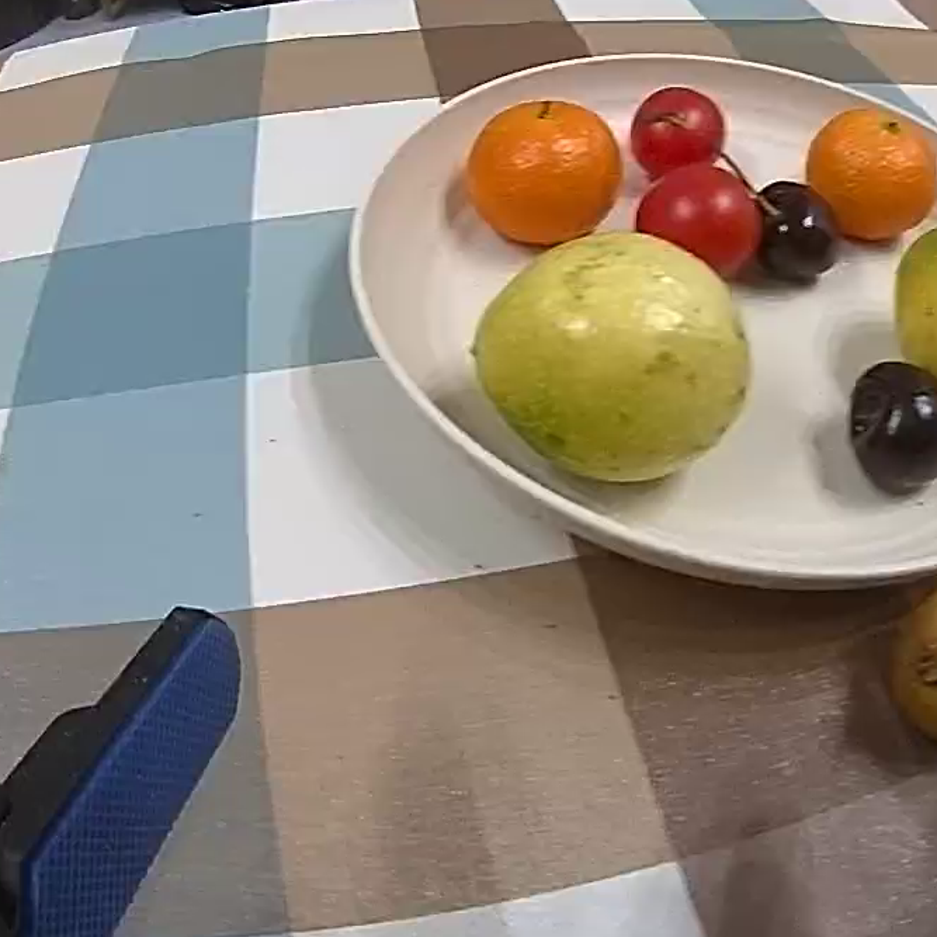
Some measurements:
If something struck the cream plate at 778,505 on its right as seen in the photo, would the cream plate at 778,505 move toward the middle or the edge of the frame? The middle.
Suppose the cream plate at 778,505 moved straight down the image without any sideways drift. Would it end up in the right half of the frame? Yes.
